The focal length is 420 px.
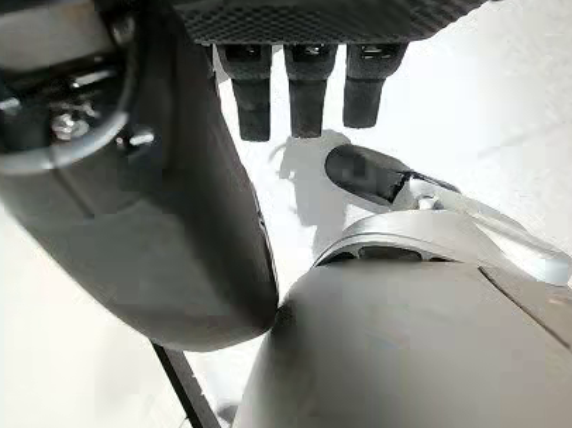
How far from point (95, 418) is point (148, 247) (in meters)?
0.567

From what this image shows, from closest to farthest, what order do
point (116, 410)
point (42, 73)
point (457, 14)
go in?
point (42, 73) → point (457, 14) → point (116, 410)

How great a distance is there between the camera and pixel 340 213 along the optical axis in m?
0.636

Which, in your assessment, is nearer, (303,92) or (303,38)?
(303,38)

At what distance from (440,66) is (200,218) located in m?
0.585

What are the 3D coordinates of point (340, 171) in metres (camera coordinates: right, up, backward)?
(0.069, 0.055, -0.541)

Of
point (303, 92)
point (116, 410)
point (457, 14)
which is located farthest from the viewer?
point (116, 410)

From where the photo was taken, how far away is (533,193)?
1.969 feet

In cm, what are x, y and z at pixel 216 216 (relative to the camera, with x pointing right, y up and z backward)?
(-1.1, 0.0, -6.6)

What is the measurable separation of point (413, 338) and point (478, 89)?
580mm

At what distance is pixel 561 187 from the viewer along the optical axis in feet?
1.944

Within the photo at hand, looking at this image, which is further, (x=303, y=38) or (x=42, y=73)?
(x=303, y=38)

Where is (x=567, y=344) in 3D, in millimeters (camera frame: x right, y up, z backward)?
(51, -24, -79)

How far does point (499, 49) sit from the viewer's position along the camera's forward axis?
555mm

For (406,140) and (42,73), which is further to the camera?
(406,140)

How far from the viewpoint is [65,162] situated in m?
0.049

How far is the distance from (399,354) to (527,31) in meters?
0.611

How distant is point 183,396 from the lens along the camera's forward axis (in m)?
0.705

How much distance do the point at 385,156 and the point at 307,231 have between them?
186mm

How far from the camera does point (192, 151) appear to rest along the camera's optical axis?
5.7 centimetres

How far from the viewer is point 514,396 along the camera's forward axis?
0.214 feet

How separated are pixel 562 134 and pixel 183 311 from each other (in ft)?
2.099

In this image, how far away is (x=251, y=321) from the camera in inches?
3.46
